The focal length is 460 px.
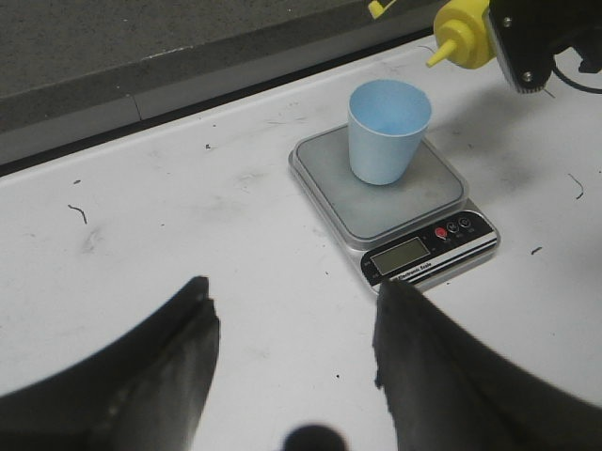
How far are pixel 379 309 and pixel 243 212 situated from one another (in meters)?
0.38

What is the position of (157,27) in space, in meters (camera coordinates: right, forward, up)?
(-0.162, 0.522, 0.199)

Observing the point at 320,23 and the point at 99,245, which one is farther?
the point at 320,23

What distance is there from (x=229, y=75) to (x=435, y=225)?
0.31 meters

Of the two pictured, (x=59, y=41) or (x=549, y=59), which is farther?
(x=59, y=41)

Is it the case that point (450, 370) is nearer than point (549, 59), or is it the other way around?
point (450, 370)

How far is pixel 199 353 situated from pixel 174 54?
459mm

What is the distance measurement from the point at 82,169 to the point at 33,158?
6.0 cm

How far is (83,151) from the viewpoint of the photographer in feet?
1.76

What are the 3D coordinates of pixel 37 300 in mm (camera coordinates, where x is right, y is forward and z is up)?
(-242, 425, -87)

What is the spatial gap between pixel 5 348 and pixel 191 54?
0.34 m

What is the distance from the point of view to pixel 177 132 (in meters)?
0.56

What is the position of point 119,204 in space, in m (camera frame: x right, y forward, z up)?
(-0.193, 0.492, 0.000)

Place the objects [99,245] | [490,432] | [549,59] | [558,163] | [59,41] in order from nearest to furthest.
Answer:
[490,432] → [549,59] → [99,245] → [59,41] → [558,163]

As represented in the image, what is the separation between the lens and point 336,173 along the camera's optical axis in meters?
0.47

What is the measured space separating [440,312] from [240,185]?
42.6 cm

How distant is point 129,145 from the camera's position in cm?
54.3

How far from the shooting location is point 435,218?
45.5cm

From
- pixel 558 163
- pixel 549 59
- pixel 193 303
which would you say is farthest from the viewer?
pixel 558 163

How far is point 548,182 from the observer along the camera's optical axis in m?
0.52

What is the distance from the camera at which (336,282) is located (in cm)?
43.9

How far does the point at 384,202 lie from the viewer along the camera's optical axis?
452 millimetres

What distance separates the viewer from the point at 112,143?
0.55 meters
